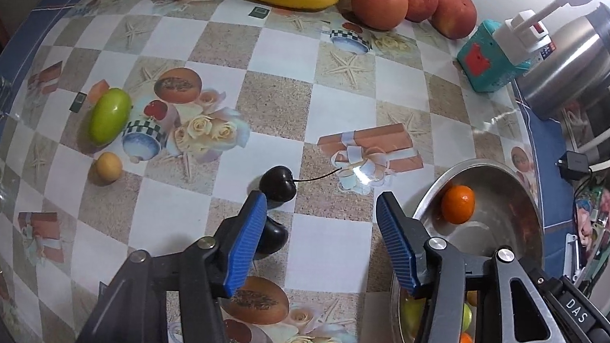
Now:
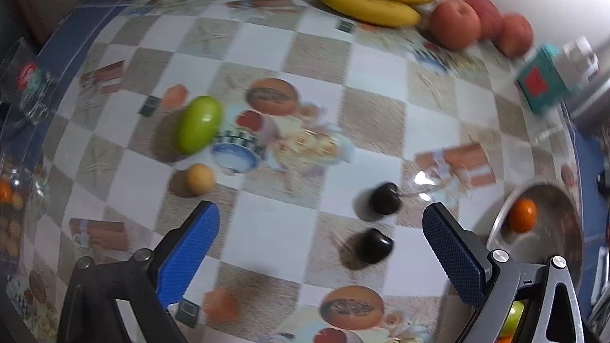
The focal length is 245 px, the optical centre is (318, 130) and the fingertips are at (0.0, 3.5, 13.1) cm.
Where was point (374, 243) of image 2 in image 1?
[267, 232]
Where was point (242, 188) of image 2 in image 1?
[145, 175]
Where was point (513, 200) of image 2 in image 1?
[442, 185]
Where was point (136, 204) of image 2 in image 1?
[65, 194]
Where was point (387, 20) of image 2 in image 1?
[305, 3]
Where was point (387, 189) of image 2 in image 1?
[278, 174]
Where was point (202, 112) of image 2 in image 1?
[110, 103]
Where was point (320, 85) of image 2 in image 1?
[223, 72]
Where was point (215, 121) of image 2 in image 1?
[123, 112]
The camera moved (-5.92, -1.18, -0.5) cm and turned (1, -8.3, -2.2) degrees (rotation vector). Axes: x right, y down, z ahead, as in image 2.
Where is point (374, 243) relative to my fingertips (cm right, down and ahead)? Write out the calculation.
Same point in image 1: (267, 232)
Lens distortion: too large to triangulate
Estimated depth ≈ 16.2 cm
Right of the camera ≈ 4.0 cm
Down from the camera ≈ 8.2 cm
Offset = (right, down, depth) - fingertips = (4.0, 8.2, 16.2) - (0.0, 3.5, 13.1) = (4.0, 4.7, 3.1) cm
Between the fingers? no
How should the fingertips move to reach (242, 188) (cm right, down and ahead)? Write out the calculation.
Same point in image 1: (145, 175)
Lens distortion: too large to triangulate
Estimated depth ≈ 19.0 cm
Right of the camera ≈ -6.3 cm
Down from the camera ≈ 4.7 cm
Offset = (right, down, depth) - fingertips = (-6.3, 4.7, 19.0) - (0.0, 3.5, 13.1) = (-6.3, 1.2, 5.9) cm
Between the fingers? no
